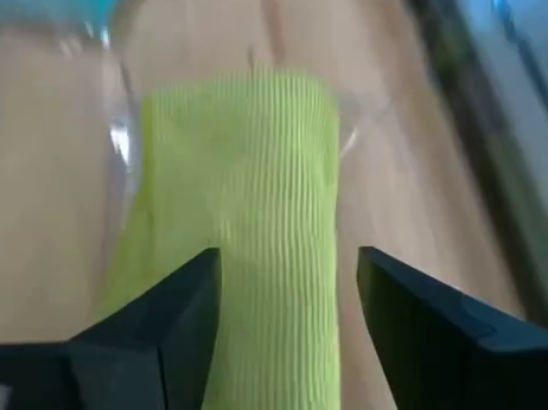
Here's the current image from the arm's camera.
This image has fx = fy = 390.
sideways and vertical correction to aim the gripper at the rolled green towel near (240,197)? 0.6 inches to the left / 0.5 inches up
